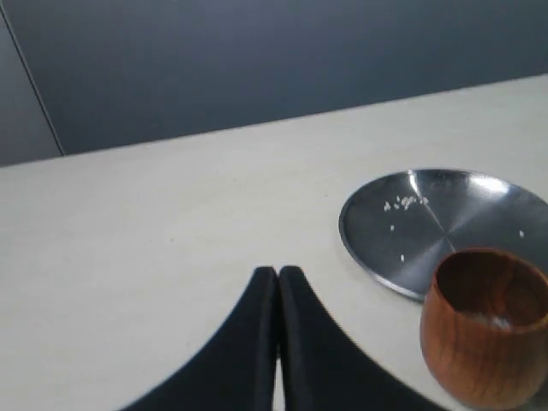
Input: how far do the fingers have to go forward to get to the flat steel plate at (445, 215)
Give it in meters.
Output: Close to 0.293 meters.
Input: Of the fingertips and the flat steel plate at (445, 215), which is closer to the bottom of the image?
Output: The fingertips are closer to the bottom edge than the flat steel plate at (445, 215).
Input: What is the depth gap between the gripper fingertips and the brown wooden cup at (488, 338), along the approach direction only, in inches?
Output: About 3.3 inches, forward only.
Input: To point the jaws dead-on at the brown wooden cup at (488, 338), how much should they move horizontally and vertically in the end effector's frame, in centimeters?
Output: Shift 11.3 centimeters to the right and 8.3 centimeters down.
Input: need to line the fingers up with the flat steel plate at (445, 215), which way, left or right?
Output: The flat steel plate at (445, 215)? right.
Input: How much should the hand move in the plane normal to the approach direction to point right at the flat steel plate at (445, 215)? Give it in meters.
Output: In the gripper's frame, pointing the fingers straight at the flat steel plate at (445, 215) calls for a shift of 0.175 meters to the right and 0.107 meters down.
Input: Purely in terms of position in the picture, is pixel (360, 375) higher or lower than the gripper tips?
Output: In the picture, pixel (360, 375) appears lower than the gripper tips.
